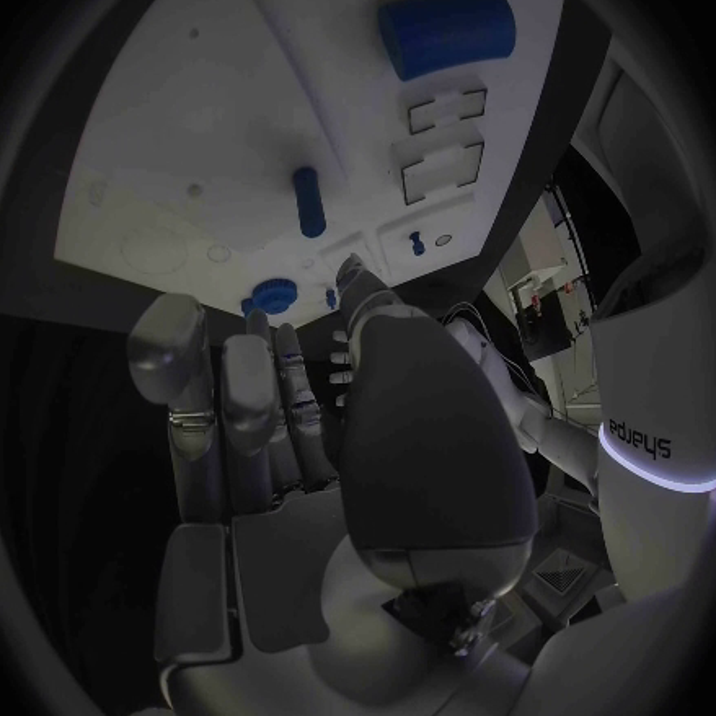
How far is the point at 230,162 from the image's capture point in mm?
94

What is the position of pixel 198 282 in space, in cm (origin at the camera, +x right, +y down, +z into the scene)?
(-17.0, -6.5, 19.2)

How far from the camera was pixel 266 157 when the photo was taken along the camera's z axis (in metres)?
0.102

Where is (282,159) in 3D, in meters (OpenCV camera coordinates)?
(-0.044, -0.097, 0.108)

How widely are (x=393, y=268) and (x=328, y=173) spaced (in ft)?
0.608

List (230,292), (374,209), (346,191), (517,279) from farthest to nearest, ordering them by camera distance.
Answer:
(517,279)
(230,292)
(374,209)
(346,191)

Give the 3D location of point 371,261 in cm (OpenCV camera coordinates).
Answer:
(1.7, -9.7, 26.6)

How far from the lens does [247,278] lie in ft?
0.719

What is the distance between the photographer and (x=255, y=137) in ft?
0.291

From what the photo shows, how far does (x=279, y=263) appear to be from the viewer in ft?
0.717

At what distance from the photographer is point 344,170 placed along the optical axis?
0.140 metres

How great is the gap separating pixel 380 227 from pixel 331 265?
6.9 centimetres

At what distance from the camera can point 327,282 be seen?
0.289 metres

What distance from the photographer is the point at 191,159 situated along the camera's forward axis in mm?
80

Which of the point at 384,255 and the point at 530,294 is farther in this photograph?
the point at 530,294

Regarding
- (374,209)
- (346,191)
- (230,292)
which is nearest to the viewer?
(346,191)

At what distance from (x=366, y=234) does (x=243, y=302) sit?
169 mm

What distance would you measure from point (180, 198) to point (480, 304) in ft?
4.762

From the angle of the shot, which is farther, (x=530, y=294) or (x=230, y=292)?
(x=530, y=294)

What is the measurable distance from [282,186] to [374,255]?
0.147 metres

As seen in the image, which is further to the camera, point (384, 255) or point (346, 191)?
point (384, 255)

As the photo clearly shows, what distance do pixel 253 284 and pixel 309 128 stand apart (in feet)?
0.569

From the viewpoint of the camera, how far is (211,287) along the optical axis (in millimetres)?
209
